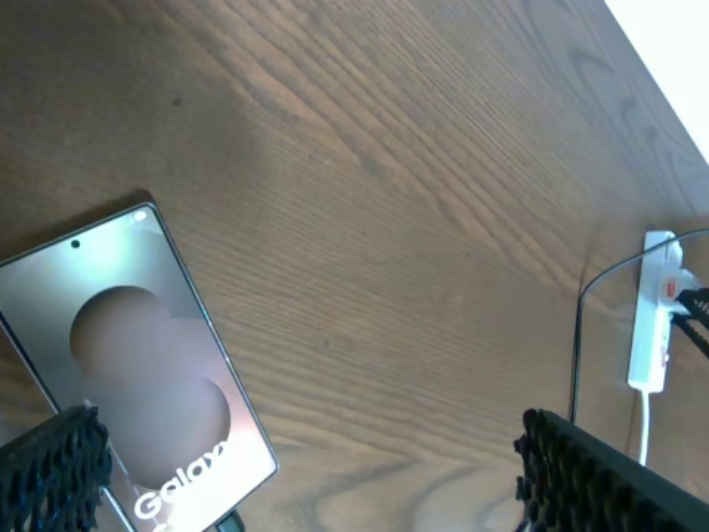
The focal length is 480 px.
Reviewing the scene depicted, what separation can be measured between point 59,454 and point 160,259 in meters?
0.15

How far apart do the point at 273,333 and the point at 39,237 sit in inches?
5.08

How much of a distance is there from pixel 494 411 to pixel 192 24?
37.4 centimetres

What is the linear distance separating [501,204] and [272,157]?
0.24 meters

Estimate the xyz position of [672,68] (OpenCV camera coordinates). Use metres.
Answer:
(0.436, -0.271, 0.682)

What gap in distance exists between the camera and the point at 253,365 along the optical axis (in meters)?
0.27

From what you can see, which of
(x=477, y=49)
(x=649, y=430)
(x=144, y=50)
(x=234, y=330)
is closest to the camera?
(x=144, y=50)

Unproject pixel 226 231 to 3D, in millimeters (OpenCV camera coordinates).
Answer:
(-69, -19, 255)

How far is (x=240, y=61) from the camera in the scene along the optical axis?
0.26 meters

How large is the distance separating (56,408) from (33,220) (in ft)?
0.26

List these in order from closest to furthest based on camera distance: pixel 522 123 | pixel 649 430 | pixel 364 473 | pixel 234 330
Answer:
pixel 234 330 < pixel 364 473 < pixel 522 123 < pixel 649 430

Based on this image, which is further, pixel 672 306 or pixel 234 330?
pixel 672 306

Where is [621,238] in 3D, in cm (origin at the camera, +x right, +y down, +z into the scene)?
(32.9, -3.4, 61.4)

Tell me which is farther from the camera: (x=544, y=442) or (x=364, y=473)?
(x=364, y=473)

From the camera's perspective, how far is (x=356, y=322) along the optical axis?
0.32 metres

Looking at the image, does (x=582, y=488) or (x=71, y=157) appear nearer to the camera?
(x=582, y=488)

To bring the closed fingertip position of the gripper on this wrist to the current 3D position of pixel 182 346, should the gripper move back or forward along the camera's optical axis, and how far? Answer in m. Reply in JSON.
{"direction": "forward", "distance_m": 0.133}

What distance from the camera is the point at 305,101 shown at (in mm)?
289

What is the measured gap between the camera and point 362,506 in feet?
1.06

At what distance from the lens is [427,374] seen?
36.7cm

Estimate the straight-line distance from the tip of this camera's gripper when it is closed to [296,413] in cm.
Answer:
20.0

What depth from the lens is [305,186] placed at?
0.29 meters

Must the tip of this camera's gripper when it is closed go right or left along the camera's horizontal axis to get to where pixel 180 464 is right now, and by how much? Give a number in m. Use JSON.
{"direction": "left", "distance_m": 0.078}

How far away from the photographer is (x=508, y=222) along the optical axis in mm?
440

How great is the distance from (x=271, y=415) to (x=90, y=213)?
14.6cm

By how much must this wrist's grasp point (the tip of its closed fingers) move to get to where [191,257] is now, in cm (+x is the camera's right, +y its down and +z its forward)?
(-7.7, -3.8, 14.7)

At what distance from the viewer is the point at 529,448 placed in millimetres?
96
